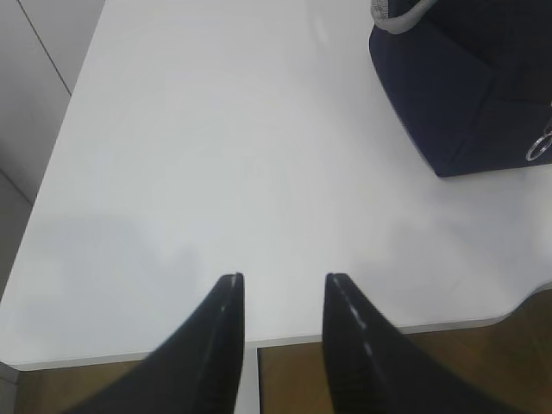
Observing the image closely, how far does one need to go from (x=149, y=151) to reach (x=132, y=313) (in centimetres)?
18.6

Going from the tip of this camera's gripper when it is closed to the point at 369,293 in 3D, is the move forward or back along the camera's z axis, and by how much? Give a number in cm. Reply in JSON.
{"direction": "forward", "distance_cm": 22.5}

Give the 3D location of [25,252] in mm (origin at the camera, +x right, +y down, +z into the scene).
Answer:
(-230, 54, 393)

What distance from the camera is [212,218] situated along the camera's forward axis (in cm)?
40.3

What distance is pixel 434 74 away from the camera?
0.37 m

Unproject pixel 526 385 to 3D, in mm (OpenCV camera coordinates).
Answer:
(536, 411, 914)

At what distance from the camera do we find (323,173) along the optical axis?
0.43 m

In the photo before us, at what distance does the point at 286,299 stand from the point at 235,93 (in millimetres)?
274

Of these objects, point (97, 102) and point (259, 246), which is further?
point (97, 102)

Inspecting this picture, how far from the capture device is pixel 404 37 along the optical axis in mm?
403

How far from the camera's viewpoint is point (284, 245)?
0.38 m

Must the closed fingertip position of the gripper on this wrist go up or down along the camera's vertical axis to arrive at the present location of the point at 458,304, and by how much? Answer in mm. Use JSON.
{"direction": "down", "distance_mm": 56}

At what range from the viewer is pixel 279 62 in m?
0.55

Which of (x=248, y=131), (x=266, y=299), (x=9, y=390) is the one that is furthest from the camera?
(x=9, y=390)

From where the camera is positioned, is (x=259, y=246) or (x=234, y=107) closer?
(x=259, y=246)

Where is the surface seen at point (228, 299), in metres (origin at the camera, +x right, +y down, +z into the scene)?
(-0.011, 0.025, 0.099)

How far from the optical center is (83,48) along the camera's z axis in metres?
0.73

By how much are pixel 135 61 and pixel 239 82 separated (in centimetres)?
15.3

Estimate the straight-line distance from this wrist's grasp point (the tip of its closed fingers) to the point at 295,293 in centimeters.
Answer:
23.5

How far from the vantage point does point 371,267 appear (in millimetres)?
359

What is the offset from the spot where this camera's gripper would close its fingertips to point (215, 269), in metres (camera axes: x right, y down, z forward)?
(-0.055, 0.035, 0.248)

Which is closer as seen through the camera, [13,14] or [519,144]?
[519,144]

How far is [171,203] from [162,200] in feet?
0.04

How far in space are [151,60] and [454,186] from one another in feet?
1.35

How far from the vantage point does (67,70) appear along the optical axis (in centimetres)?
74.4

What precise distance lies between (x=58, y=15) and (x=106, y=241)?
0.48 m

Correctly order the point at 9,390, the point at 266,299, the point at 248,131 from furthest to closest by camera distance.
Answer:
the point at 9,390
the point at 248,131
the point at 266,299
